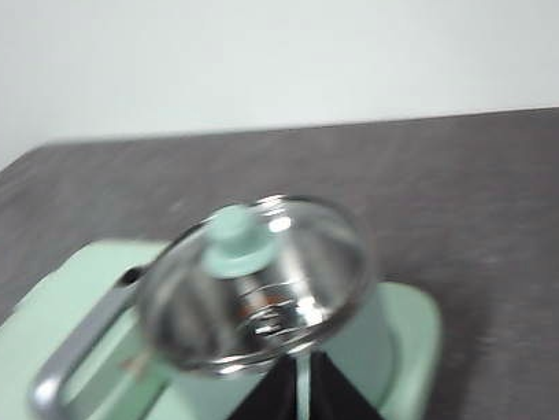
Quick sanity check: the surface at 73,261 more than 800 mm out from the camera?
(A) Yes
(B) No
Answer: B
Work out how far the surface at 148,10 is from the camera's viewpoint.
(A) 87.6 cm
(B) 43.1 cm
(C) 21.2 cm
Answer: A
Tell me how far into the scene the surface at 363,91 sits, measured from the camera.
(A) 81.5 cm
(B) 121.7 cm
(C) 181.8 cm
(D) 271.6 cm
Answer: A
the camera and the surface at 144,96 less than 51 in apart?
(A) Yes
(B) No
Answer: A
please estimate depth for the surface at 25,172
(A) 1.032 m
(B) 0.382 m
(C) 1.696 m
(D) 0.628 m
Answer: A
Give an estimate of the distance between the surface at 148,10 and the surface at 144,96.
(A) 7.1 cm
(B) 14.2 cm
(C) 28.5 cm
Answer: B
